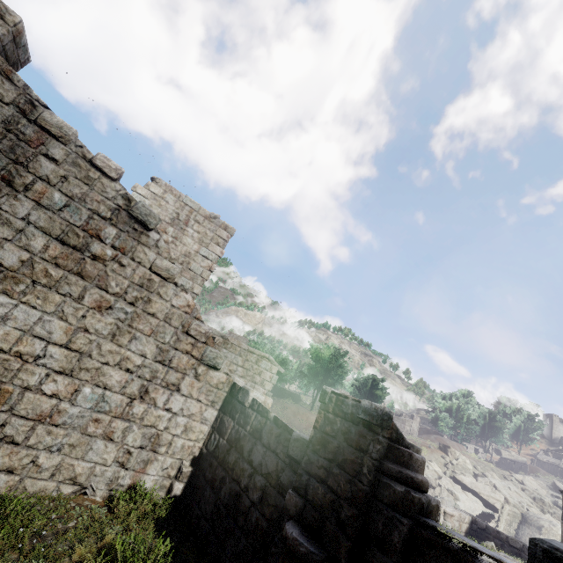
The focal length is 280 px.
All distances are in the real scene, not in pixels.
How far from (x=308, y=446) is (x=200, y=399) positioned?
4.00 m

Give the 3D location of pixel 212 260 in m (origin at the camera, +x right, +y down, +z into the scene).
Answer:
(-3.19, -0.95, 12.99)

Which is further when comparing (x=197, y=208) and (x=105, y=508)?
(x=197, y=208)

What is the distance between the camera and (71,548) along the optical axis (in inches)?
184

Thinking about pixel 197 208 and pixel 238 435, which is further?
pixel 197 208

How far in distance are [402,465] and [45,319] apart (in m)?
7.18

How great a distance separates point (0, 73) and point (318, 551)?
10299 millimetres

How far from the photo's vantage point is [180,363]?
754 centimetres

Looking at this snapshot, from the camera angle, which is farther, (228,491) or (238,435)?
(238,435)

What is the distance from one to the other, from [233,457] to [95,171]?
7.49 m

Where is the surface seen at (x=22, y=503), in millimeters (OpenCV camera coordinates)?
(-4231, 3628, 4598)

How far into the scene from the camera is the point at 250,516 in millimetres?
5398

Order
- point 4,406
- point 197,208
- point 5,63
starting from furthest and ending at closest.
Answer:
point 197,208, point 5,63, point 4,406

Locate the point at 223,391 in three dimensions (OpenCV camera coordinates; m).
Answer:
(-1.71, 3.20, 8.22)

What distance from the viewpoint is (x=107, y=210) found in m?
6.75

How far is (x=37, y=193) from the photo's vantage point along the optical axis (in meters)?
6.00

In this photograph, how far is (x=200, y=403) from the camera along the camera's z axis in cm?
779

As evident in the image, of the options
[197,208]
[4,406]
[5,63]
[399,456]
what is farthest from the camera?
[197,208]

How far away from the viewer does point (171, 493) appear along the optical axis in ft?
22.9

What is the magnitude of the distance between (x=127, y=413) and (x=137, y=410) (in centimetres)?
23

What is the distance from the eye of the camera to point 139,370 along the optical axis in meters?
6.91

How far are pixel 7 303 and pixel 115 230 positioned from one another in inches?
98.5

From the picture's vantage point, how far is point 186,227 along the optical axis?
500 inches
